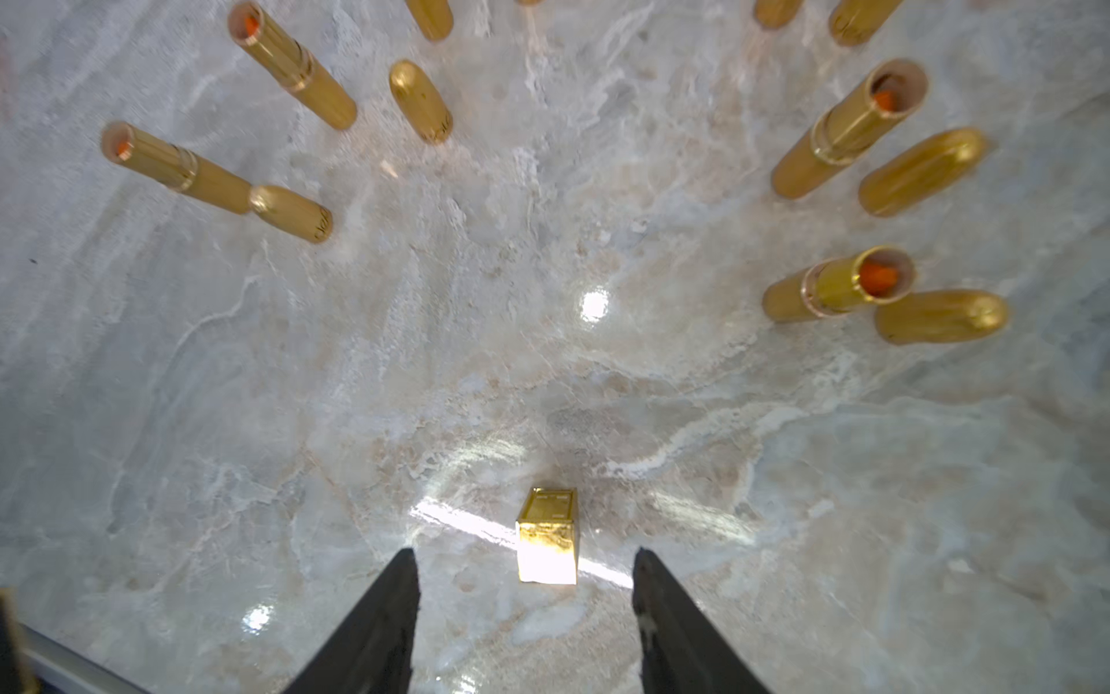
**How wide do my fingers need to spread to hold the gold cap located at 942,157? A rough figure will do.**
2 cm

**Please report the distance between the lens and the gold cap located at 942,157. A rough figure will do.**
13 cm

